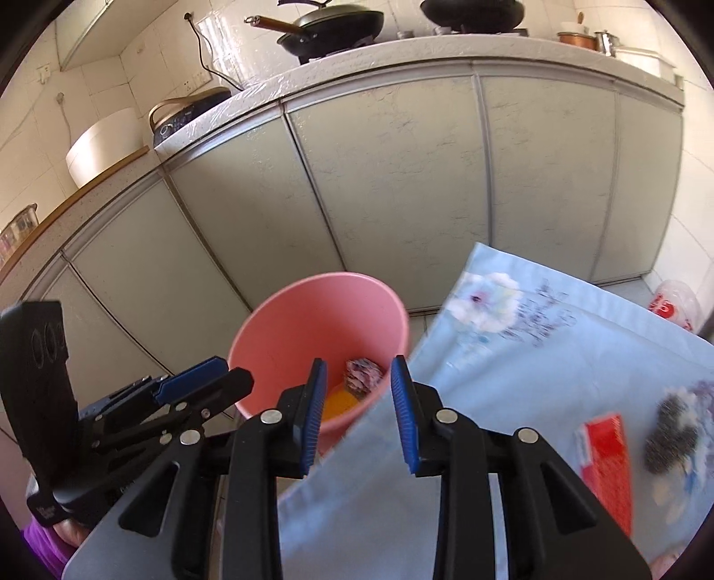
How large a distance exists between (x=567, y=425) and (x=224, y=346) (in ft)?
2.703

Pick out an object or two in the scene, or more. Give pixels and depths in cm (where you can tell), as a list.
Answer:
- steel scourer (670, 435)
- red box (606, 459)
- pink bin (313, 321): 41.0 cm
- light blue flowered cloth (557, 339): 21.7 cm

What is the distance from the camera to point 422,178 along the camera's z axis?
0.548m

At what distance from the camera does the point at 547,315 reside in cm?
23.7

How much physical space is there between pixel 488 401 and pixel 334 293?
0.818ft

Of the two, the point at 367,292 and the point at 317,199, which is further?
the point at 317,199

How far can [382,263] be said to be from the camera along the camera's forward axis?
0.724m

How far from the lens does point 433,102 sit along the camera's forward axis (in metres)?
0.425

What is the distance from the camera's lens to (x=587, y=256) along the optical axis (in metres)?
0.613

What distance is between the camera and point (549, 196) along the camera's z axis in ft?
1.699

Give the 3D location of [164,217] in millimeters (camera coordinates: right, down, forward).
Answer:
(-500, -201, 562)

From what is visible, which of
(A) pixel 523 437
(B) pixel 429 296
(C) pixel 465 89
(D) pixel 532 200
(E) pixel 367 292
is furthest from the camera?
(B) pixel 429 296

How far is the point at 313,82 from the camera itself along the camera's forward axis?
403 mm

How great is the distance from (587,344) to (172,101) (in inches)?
39.44

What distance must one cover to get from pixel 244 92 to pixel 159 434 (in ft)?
1.949

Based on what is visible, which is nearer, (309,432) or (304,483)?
(309,432)

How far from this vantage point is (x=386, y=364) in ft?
1.475

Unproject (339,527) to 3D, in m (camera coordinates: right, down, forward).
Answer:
(-0.014, 0.183, 0.159)
